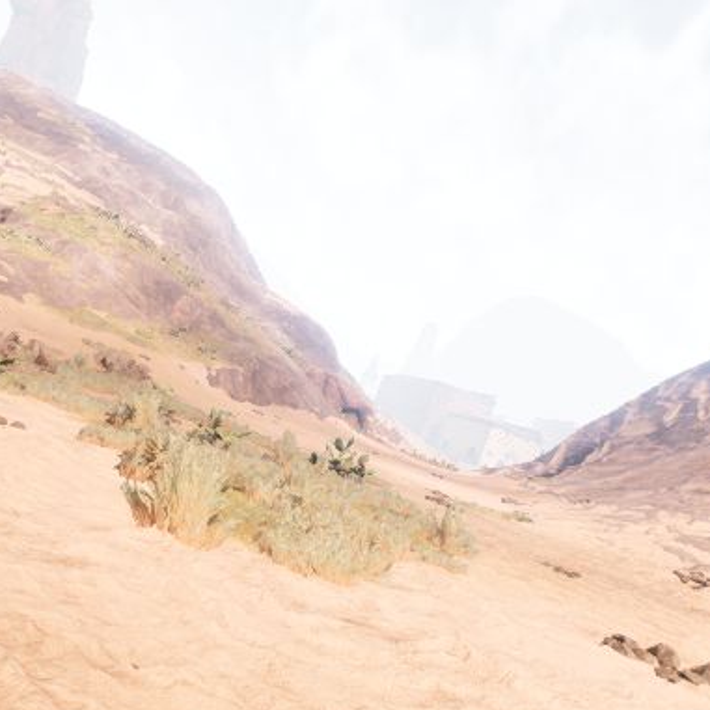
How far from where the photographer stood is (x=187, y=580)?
83.8 inches

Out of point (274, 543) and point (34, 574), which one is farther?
point (274, 543)

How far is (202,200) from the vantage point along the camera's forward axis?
6678 cm

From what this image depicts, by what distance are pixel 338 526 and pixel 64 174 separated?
159 ft

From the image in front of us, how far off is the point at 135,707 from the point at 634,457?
28.4 metres

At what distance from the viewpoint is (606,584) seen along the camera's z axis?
6943 mm

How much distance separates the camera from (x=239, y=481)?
15.0 feet

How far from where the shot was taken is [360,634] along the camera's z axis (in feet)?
7.57

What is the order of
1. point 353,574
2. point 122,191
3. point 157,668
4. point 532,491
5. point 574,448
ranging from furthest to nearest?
1. point 122,191
2. point 574,448
3. point 532,491
4. point 353,574
5. point 157,668

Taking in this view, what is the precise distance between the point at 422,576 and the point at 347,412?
32784 mm

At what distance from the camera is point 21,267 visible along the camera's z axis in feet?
62.0

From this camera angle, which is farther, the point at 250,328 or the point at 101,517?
the point at 250,328

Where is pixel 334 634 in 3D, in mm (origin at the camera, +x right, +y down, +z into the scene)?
(-82, 1101, 2219)

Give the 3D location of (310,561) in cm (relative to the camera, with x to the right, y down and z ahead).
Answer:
(-24, 109, 299)

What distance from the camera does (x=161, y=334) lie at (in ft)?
72.0

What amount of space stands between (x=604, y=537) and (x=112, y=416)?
355 inches

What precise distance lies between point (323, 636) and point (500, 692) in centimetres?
73

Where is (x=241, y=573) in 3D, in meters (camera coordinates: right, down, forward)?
(-0.51, 0.97, 2.50)

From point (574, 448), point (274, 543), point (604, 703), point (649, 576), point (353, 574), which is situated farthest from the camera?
point (574, 448)

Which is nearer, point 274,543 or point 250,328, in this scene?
point 274,543

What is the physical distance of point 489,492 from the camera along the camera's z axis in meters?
21.3

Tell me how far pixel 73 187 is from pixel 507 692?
48890 mm

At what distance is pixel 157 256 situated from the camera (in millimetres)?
30771
